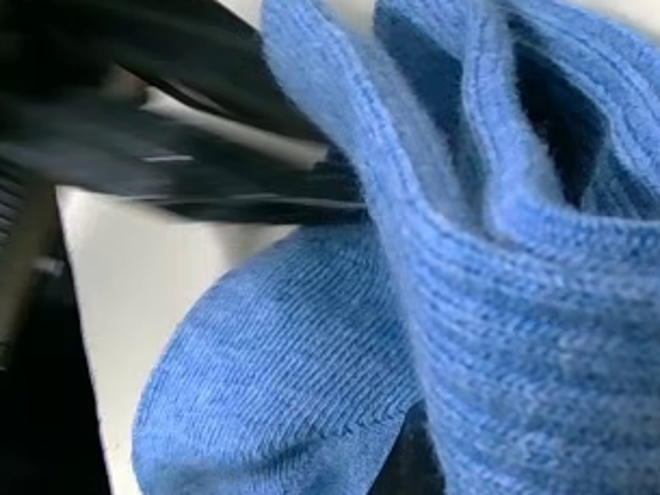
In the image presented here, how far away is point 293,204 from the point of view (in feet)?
0.42

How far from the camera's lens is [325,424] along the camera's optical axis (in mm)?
109

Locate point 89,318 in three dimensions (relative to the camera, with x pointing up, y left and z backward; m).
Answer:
(-0.023, 0.076, -0.278)

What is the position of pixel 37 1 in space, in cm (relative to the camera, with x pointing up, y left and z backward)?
(4.0, 4.7, -14.9)

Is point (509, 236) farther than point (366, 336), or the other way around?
point (366, 336)

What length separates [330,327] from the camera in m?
0.11

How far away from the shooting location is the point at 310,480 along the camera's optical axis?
0.11 meters

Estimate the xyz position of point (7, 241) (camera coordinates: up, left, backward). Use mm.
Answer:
(1, 62, -172)

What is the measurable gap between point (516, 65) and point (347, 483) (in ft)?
0.18

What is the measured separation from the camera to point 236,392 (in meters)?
0.12

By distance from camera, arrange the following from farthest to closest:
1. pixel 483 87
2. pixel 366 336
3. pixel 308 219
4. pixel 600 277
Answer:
pixel 308 219 → pixel 366 336 → pixel 483 87 → pixel 600 277

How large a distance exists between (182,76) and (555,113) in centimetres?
7.5

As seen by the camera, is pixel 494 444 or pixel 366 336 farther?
pixel 366 336

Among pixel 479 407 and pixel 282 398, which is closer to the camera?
pixel 479 407

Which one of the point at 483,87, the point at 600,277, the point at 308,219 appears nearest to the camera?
the point at 600,277

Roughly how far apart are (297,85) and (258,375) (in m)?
0.04

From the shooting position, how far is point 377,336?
10.9 centimetres

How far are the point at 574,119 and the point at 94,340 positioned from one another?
219 millimetres

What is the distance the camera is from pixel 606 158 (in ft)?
0.24

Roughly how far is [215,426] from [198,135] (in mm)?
43

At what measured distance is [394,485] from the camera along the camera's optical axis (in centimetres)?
7.0

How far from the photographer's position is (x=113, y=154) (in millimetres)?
136
